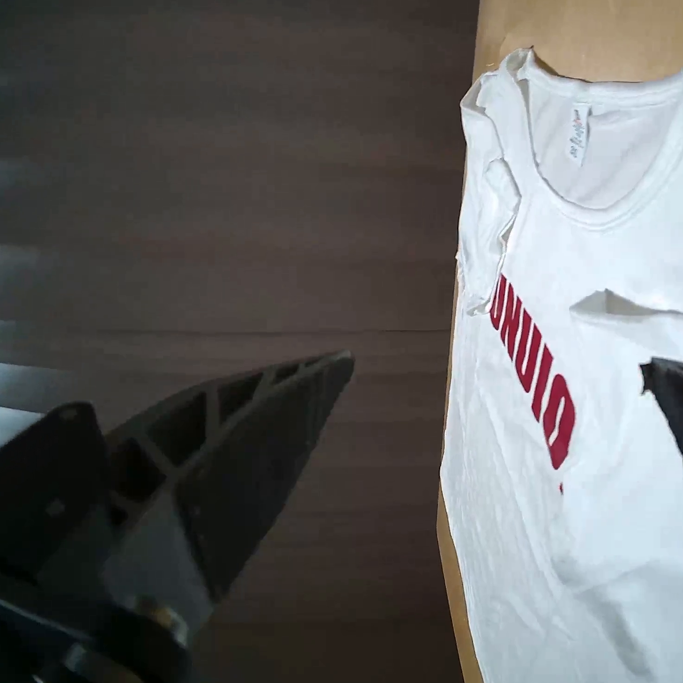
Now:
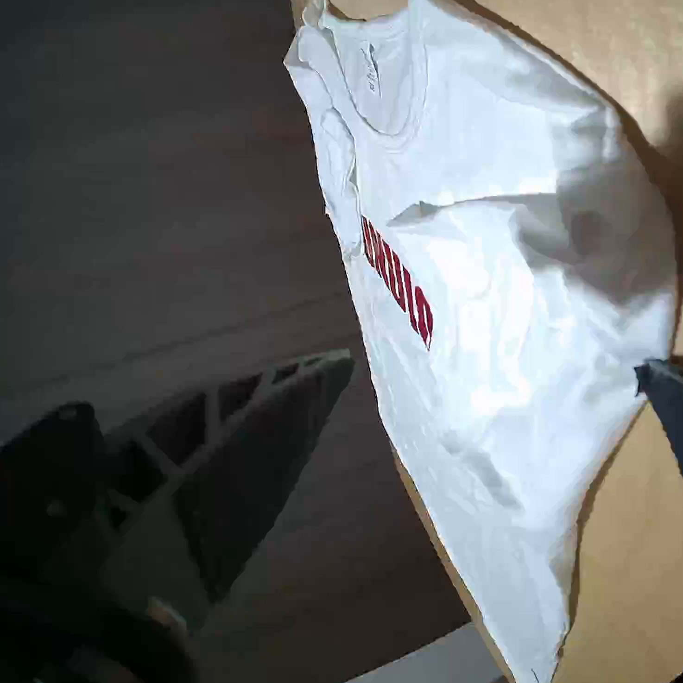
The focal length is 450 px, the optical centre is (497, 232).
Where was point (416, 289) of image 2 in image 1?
[556, 377]
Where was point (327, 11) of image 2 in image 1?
[531, 63]
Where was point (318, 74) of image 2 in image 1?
[492, 122]
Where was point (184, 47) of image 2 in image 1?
[352, 65]
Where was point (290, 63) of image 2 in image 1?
[465, 105]
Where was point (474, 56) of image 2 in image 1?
out of view
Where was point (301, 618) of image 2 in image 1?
[284, 632]
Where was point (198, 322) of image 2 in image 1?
[289, 320]
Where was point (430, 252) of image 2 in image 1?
[620, 356]
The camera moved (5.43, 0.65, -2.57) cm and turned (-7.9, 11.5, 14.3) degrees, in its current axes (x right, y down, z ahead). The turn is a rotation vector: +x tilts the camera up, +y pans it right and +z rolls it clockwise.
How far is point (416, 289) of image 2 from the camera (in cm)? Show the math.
Same point in image 1: (556, 377)
Lens distortion: small
Without the rotation = (556, 377) rotated by (7.9, -11.5, -14.3) degrees = (491, 303)
Parallax in x = 491 - 416 = 75 px
Pixels from centre = 491 - 497 = -6 px
Depth = (focal length · move right - pixels from centre · move ahead) / parallax = (450 · 5.43 - (-6) · (-2.57)) / 75 = (2443.5 - 15.42) / 75 = 2428.08 / 75 = 32.4 cm
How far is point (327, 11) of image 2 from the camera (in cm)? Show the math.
Same point in image 1: (531, 63)
Lens distortion: too large to triangulate
Estimated depth ≈ 31.3 cm
